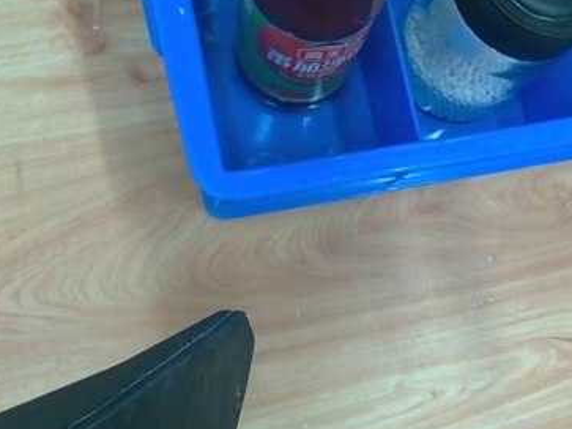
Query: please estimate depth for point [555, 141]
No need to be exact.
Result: 10 inches
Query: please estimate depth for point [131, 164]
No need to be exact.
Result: 13 inches
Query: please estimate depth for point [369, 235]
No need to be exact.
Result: 13 inches
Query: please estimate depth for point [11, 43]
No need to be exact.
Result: 13 inches
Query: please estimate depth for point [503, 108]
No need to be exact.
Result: 13 inches
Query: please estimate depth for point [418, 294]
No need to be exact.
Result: 13 inches
